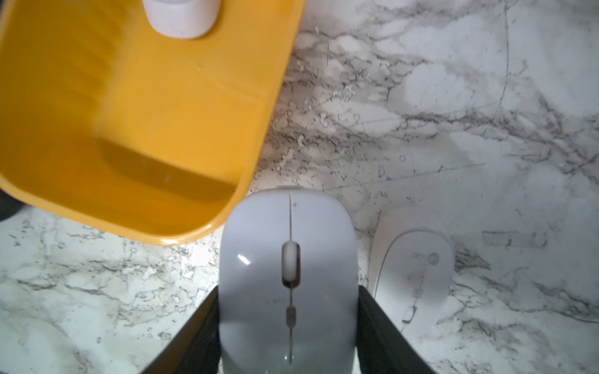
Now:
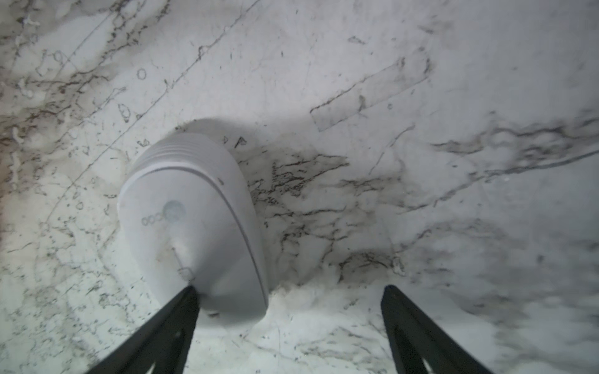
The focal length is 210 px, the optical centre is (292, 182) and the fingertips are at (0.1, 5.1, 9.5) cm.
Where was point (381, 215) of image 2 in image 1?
[495, 304]
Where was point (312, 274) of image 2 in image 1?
[445, 320]
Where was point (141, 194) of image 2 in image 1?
[419, 240]
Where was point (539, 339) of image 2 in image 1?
out of view
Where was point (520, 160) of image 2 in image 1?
[567, 310]
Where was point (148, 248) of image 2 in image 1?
[406, 269]
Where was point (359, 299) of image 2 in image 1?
[465, 347]
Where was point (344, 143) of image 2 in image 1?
[493, 257]
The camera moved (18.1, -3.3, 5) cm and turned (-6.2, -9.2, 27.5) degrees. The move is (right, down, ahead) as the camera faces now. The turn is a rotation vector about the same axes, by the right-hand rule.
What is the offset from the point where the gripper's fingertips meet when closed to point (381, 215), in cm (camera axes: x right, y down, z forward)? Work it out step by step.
In image 1: (495, 304)
Lens distortion: small
With the camera's turn undone = (495, 304) rotated by (6.2, 9.2, -27.5) degrees = (601, 166)
Shift in x = 601 - 381 = 220 px
Pixels from centre = 601 - 292 = 309 px
Depth = (focal length × move right - pixels from centre × move ahead) / shift = (210 × 18.1 - 309 × 5) / 220 = (3801 - 1545) / 220 = 2256 / 220 = 10.3 cm
Right of the camera = (x - centre x) × depth / focal length = (381 - 292) × 10.3 / 210 = 4.4 cm
Down from the camera = (y - centre y) × depth / focal length = (215 - 182) × 10.3 / 210 = 1.6 cm
From the fingertips = (right, down, depth) - fingertips = (4.4, 1.6, 10.3) - (0.1, 5.1, 9.5) = (4.3, -3.5, 0.8) cm
Between the fingers? no
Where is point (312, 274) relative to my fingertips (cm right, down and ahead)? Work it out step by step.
In image 1: (445, 320)
Lens distortion: small
With the camera's turn undone = (445, 320) rotated by (6.2, 9.2, -27.5) degrees = (544, 208)
Shift in x = 544 - 312 = 232 px
Pixels from centre = 544 - 292 = 252 px
Depth = (focal length × move right - pixels from centre × move ahead) / shift = (210 × 18.1 - 252 × 5) / 232 = (3801 - 1260) / 232 = 2541 / 232 = 11.0 cm
Right of the camera ≈ 1.1 cm
Down from the camera ≈ 4.5 cm
From the fingertips = (right, down, depth) - fingertips = (1.1, 4.5, 11.0) - (0.1, 5.1, 9.5) = (1.0, -0.6, 1.5) cm
Between the fingers? no
